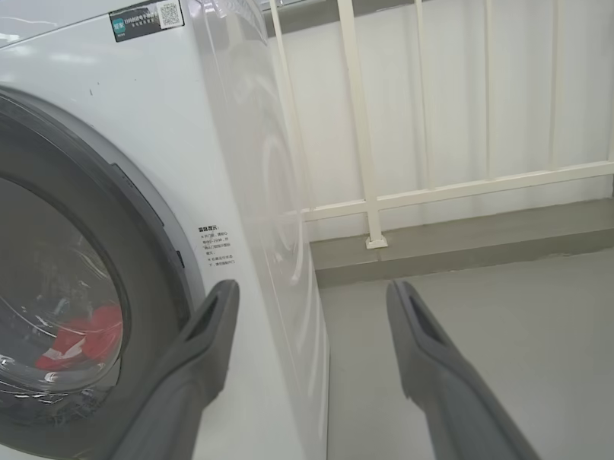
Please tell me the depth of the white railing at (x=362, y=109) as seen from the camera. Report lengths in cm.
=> I'd say 122.8 cm.
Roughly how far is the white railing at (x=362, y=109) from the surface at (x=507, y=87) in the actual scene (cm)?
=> I'd say 48.0 cm.
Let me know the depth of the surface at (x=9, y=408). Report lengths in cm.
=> Depth: 47.2 cm.
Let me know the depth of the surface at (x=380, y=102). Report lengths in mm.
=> About 1311 mm from the camera.
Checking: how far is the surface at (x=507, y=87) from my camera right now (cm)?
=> Approximately 124.4 cm.
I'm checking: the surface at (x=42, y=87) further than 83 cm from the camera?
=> No
